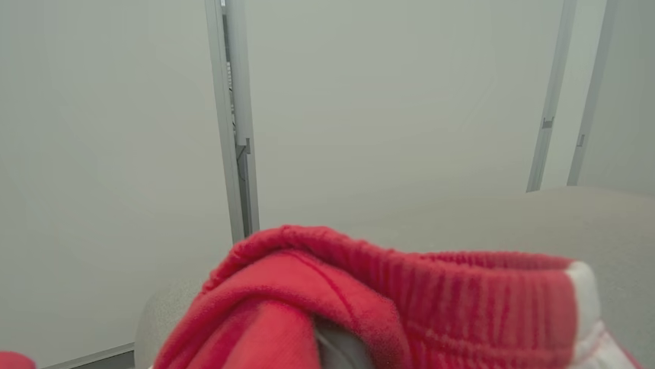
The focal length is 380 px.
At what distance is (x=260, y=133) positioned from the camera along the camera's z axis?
0.850 m

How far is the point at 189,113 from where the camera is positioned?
0.763 metres

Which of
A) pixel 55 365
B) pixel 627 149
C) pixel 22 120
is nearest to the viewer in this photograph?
pixel 22 120

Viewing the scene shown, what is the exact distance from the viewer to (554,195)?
2.782 feet

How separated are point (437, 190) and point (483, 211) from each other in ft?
1.270

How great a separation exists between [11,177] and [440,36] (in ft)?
3.206

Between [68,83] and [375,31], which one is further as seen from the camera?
[375,31]

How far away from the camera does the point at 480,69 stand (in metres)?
1.094

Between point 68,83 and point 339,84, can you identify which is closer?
point 68,83

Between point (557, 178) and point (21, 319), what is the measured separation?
1475 mm

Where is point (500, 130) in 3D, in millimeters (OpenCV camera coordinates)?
(517, -156, 1192)

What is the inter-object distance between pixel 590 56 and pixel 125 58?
118.6cm

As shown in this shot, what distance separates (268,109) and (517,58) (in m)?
0.753

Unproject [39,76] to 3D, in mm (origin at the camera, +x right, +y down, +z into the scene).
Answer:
(-485, -183, 623)

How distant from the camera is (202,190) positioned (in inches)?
31.83

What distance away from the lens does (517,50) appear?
1.140 meters

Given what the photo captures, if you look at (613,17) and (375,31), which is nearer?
(375,31)

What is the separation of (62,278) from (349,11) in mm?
822

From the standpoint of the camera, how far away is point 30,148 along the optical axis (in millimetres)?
633

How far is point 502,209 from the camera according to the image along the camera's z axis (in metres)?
0.755

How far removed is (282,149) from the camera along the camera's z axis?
88.1 cm

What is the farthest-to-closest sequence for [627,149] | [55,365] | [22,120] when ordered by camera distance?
1. [627,149]
2. [55,365]
3. [22,120]

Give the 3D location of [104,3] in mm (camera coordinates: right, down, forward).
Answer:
(-379, -307, 655)
